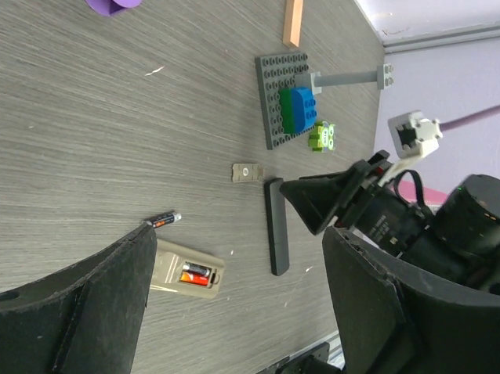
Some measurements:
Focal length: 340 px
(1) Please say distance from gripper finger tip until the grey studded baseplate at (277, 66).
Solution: 384mm
